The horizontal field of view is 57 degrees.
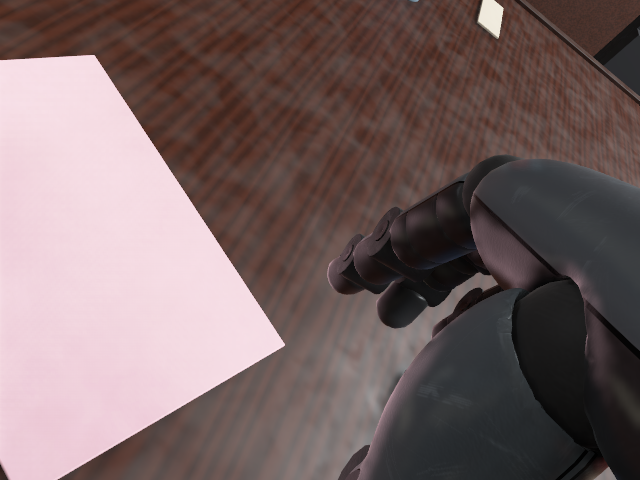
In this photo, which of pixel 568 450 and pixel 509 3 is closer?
pixel 568 450

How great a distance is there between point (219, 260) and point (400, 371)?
0.215 meters

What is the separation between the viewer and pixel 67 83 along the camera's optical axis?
0.565m

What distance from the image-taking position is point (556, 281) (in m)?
0.090

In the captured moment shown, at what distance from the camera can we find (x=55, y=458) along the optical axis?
38.6cm

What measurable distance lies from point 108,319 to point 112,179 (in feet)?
0.462

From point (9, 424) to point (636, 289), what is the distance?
0.410 m

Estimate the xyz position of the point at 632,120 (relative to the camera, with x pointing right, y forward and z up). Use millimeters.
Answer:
(786, 1467, 301)

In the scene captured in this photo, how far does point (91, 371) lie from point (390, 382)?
284mm

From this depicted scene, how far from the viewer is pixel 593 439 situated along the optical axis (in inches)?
3.16

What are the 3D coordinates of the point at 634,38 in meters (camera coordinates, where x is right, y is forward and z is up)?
(1.064, 1.972, 0.681)

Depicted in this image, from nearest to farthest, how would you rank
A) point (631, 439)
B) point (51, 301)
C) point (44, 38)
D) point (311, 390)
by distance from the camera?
point (631, 439)
point (51, 301)
point (311, 390)
point (44, 38)

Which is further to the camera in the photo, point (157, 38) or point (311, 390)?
point (157, 38)

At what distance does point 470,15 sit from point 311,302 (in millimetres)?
938

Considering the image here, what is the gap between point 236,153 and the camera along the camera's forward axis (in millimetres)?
641

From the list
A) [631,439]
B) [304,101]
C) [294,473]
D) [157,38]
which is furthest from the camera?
[304,101]

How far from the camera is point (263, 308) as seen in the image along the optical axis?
546 millimetres

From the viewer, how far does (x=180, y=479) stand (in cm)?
42.3

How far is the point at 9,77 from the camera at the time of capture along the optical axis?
533 mm

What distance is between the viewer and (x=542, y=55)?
137.3cm

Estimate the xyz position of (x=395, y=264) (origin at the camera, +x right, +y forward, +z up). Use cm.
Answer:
(2.2, 17.3, -0.7)

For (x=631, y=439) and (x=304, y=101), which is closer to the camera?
(x=631, y=439)

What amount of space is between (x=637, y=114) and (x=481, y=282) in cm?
105.7
